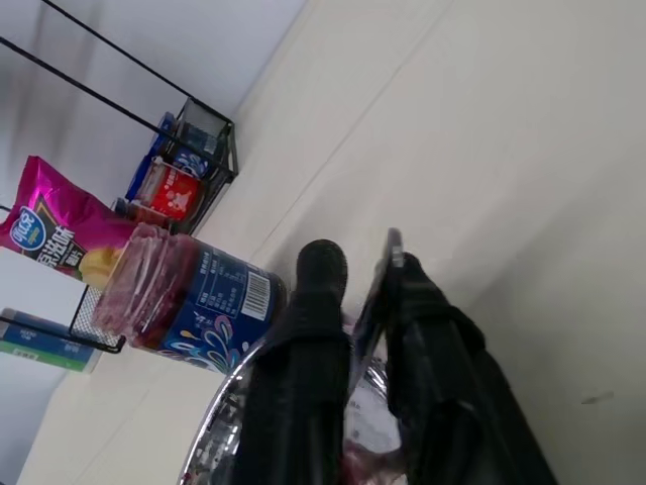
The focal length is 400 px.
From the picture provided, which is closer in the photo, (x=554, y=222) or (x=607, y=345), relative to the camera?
(x=607, y=345)

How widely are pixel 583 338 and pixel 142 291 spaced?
0.534 feet

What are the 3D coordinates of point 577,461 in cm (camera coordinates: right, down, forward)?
(5.6, 4.7, 8.5)

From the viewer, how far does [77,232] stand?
44.7 centimetres

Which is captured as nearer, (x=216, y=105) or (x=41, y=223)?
(x=41, y=223)

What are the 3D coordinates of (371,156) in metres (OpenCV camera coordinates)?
(0.029, -0.046, 0.212)

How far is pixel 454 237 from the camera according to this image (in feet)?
0.462

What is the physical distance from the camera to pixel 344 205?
0.697ft

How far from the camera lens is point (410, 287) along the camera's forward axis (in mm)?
80

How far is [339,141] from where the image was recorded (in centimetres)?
25.2

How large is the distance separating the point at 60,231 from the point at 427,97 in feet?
1.399

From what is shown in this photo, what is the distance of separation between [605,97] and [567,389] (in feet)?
0.286

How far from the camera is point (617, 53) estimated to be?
0.122 m

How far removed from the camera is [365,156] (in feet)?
0.713

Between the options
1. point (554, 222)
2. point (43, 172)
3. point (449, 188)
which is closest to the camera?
point (554, 222)

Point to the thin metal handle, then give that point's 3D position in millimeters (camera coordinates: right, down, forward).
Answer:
(379, 287), at (14, 10, 91)

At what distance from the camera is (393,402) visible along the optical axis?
0.076 m
